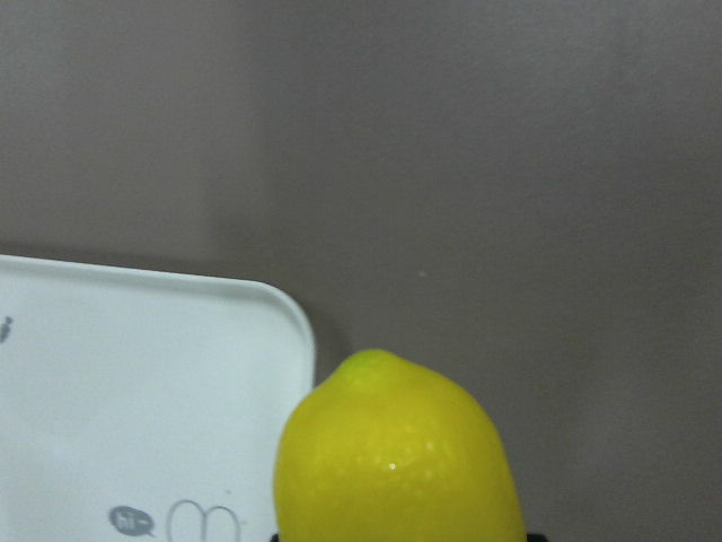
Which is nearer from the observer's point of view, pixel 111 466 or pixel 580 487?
pixel 580 487

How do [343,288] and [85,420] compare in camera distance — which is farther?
[85,420]

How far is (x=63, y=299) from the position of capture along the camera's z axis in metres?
0.298

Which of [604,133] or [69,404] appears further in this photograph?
[69,404]

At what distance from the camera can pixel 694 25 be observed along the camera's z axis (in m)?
0.222

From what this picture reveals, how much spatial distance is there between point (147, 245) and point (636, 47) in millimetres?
258

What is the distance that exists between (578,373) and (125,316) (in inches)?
9.27

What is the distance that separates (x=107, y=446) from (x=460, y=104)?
0.862ft

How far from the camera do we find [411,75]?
9.84 inches

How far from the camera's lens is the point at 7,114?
305mm

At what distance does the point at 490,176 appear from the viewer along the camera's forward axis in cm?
24.3

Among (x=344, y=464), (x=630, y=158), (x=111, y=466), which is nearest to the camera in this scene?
(x=344, y=464)

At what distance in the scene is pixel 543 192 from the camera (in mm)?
238

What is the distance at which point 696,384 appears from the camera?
8.89 inches

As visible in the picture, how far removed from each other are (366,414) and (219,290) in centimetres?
16.0

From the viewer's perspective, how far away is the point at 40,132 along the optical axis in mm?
300

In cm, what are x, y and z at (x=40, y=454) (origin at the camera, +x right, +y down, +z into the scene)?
(-18.8, 10.8, 30.2)

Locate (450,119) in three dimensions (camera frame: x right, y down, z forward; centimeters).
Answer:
(4.2, -7.1, 24.6)

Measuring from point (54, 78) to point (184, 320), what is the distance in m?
0.159

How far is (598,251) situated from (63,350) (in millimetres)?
289

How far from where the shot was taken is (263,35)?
0.267 metres

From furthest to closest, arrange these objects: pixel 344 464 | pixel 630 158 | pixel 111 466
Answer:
pixel 111 466
pixel 630 158
pixel 344 464

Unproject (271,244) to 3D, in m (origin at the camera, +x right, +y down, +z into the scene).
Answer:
(-0.047, -0.013, 0.269)
